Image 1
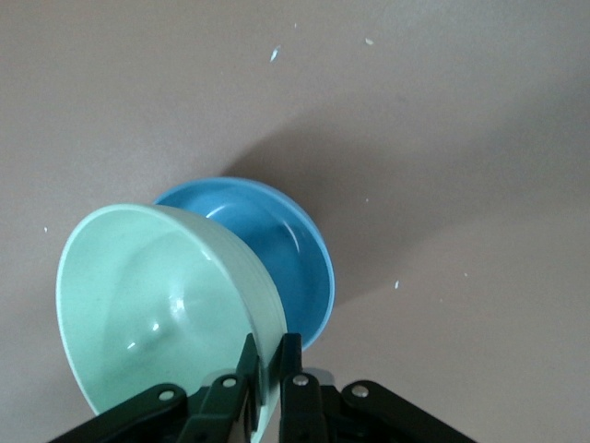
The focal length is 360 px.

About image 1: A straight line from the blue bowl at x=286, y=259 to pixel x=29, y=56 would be 0.228 m long.
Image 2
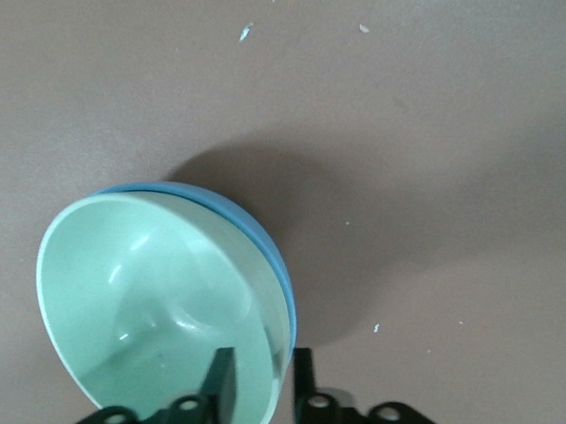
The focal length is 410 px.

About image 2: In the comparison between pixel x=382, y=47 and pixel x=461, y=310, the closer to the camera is pixel x=382, y=47.
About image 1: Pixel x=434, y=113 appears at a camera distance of 0.224 m.
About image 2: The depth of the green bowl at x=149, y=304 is 0.232 m.
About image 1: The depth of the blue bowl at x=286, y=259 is 0.248 m.
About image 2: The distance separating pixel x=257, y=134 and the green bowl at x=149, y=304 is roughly 0.113 m.
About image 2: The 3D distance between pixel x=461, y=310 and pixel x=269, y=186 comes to 0.133 m.
